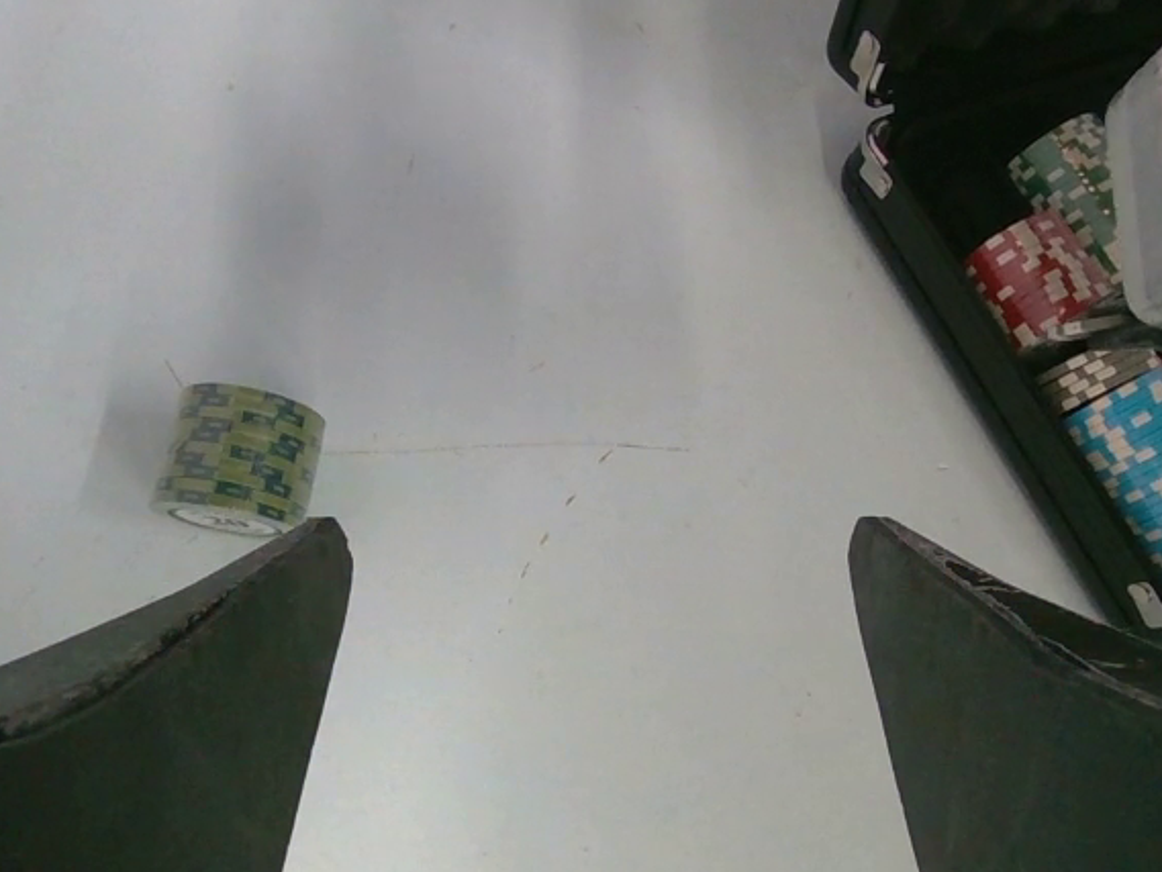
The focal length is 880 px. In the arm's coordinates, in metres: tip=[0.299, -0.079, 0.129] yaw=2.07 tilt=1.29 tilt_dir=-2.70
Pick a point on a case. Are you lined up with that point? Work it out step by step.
Case: at (991, 35)
Where the gripper would land if it went straight down: (519, 652)
Offset right in the picture ≈ 0.165 m
Offset up in the picture ≈ 0.223 m
Picture right, in the arm's axes = (cos(yaw), sin(yaw)) = (cos(2.07), sin(2.07)) = (-0.479, 0.878)
Picture up, in the arm's axes = (-sin(yaw), cos(yaw)) = (-0.878, -0.479)
Move = offset right · picture right + offset up · picture up = 0.165 · (-0.479, 0.878) + 0.223 · (-0.878, -0.479) = (-0.275, 0.038) m
Target = tip + move = (0.299, -0.079) + (-0.275, 0.038) = (0.024, -0.041) m
Distance to move = √((-0.275)² + 0.038²) = 0.278 m
Lined up (within 0.02 m)? 0.278 ≥ 0.02, so no
